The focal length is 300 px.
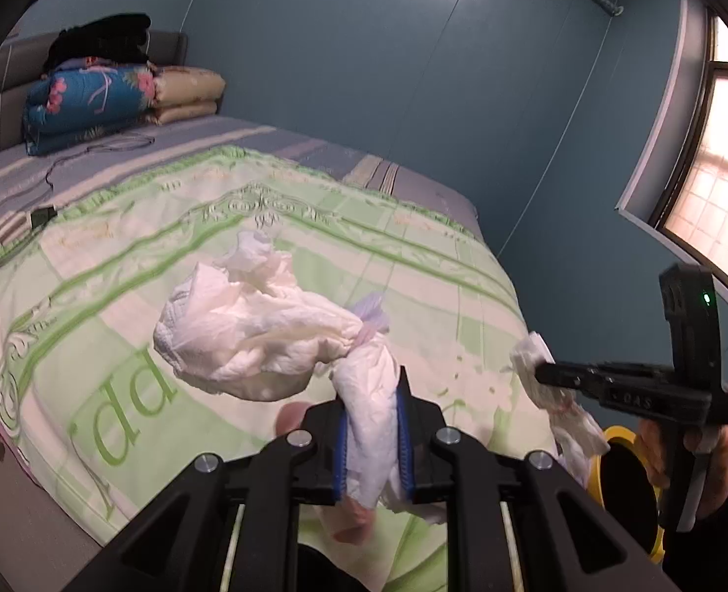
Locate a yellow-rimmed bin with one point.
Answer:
[622,483]

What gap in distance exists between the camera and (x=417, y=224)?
0.74 metres

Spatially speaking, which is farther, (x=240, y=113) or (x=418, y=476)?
(x=240, y=113)

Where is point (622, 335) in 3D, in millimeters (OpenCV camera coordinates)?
(715, 102, 608)

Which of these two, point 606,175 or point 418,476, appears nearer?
point 418,476

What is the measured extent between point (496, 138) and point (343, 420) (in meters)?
1.79

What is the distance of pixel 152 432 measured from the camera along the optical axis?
194 millimetres

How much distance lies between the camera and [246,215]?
0.54 meters

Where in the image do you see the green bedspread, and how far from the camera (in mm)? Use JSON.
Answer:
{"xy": [124, 266], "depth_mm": 332}

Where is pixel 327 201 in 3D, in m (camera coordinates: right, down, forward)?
(-0.090, -0.231, 0.710)

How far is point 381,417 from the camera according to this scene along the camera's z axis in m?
0.09

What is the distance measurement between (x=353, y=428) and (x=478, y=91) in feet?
5.92

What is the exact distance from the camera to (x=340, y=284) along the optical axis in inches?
18.26

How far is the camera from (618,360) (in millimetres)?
592

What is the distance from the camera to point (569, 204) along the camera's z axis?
1.11 m

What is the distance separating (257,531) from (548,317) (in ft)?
4.06

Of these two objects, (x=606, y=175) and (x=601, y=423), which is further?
(x=606, y=175)

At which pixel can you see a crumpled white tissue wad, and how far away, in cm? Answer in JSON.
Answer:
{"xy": [252, 345], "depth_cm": 9.8}

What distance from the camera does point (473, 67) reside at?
123.6cm

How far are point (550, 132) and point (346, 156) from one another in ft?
3.87
